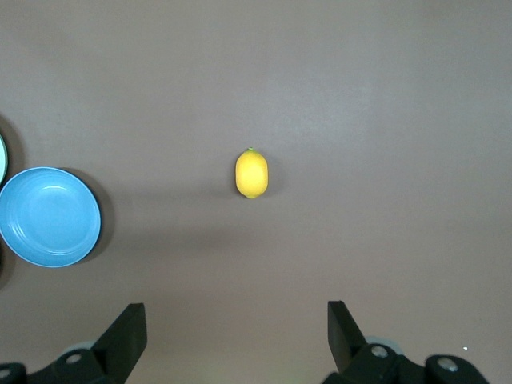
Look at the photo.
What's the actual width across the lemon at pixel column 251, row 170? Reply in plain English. About 0.058 metres across.
